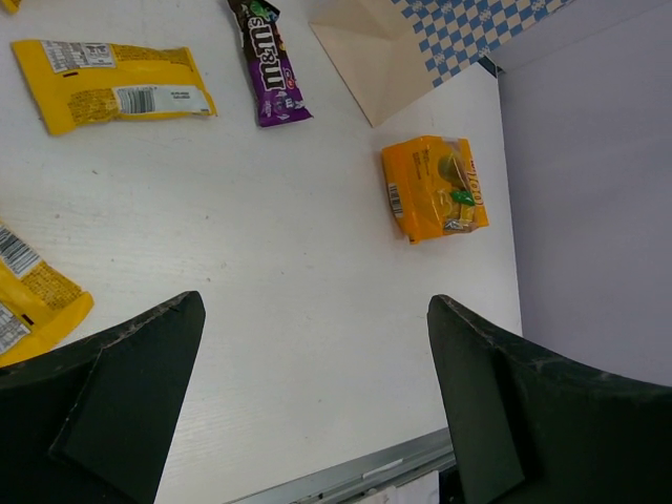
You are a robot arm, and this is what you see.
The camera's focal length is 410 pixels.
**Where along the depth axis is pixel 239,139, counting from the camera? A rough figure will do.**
about 40 cm

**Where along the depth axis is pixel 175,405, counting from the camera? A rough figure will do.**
about 13 cm

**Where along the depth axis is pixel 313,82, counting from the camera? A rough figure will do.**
about 48 cm

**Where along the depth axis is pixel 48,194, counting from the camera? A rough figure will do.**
about 28 cm

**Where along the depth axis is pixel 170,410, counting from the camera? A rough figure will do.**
about 12 cm

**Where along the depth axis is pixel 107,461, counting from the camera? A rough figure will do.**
about 9 cm

